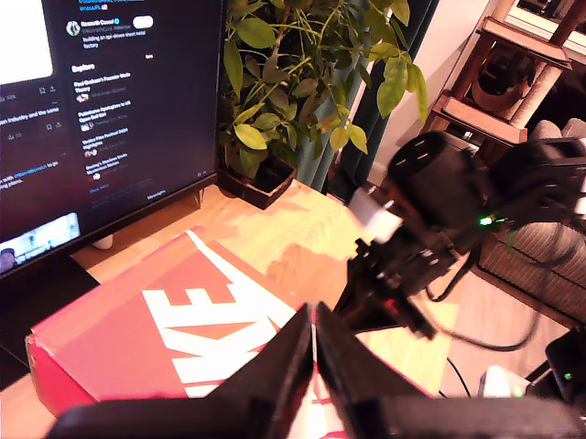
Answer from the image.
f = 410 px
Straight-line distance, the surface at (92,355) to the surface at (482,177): 38.8 centimeters.
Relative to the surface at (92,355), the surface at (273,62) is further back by 25.5 centimeters.
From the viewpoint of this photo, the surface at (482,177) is 37.3 centimeters away.
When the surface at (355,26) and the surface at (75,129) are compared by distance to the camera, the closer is the surface at (75,129).
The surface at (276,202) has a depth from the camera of 80.4 centimeters.
